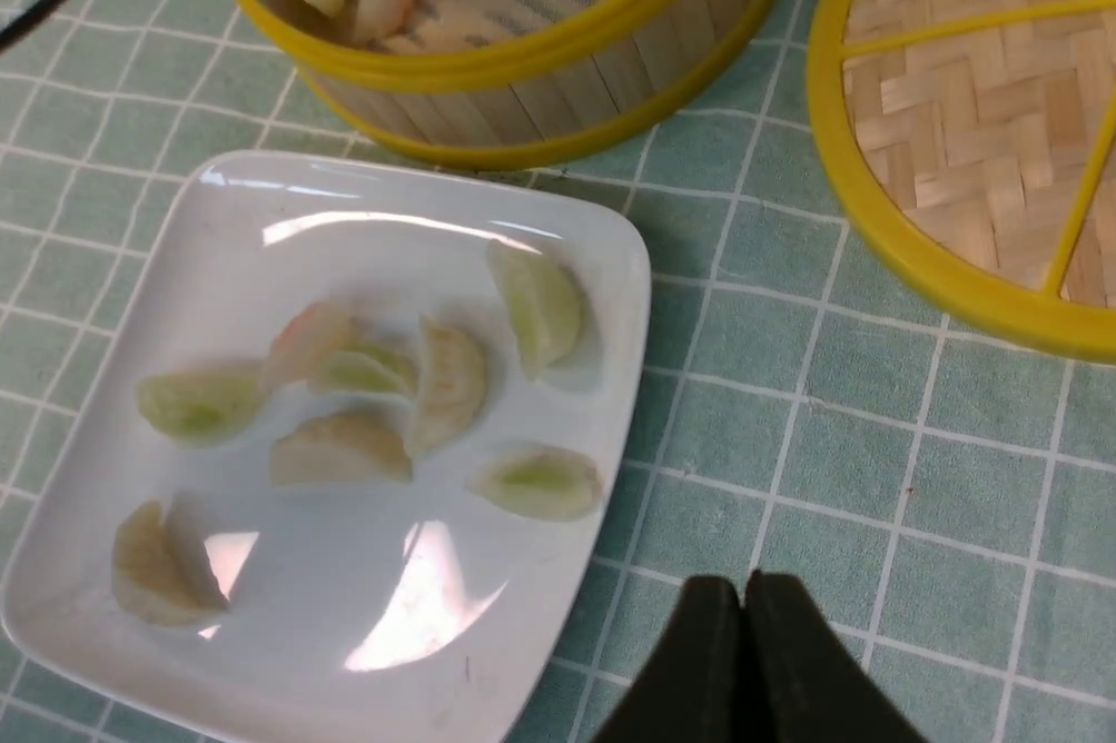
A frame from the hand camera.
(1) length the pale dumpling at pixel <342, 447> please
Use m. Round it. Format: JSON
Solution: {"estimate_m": 0.05}
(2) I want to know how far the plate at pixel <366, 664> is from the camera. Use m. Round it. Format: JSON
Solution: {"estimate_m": 0.39}
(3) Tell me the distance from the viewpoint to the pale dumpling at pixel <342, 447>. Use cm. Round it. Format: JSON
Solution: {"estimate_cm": 40}
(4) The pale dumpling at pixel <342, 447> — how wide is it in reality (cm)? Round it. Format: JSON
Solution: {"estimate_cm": 3}
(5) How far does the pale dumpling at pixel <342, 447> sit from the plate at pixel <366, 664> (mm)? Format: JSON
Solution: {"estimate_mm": 85}
